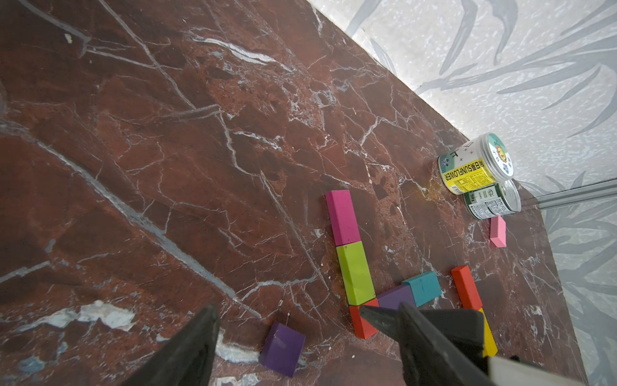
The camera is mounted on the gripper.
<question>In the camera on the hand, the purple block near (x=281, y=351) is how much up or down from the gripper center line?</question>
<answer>10.3 centimetres down</answer>
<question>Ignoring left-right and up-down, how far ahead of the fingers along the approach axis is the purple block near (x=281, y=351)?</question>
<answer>4.2 centimetres</answer>
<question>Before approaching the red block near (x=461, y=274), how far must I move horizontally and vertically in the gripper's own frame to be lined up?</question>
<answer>24.1 centimetres to the right; 16.9 centimetres down</answer>
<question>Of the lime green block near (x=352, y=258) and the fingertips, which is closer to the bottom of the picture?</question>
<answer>the fingertips</answer>
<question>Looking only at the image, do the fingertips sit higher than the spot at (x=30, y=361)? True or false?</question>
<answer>true</answer>
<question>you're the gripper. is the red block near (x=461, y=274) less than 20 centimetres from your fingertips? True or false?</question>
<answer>false</answer>
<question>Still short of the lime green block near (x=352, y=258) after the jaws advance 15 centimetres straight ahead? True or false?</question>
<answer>false</answer>
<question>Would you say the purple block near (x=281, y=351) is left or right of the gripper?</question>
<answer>left</answer>
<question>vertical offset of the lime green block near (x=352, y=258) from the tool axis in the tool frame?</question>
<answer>8.2 centimetres down</answer>
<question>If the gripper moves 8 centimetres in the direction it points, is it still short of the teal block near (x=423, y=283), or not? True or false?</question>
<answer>true</answer>
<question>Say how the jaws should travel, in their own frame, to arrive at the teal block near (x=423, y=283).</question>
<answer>15.4 centimetres to the right; 14.2 centimetres down; 14.2 centimetres forward</answer>
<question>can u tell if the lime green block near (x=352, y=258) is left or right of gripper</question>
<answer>right</answer>
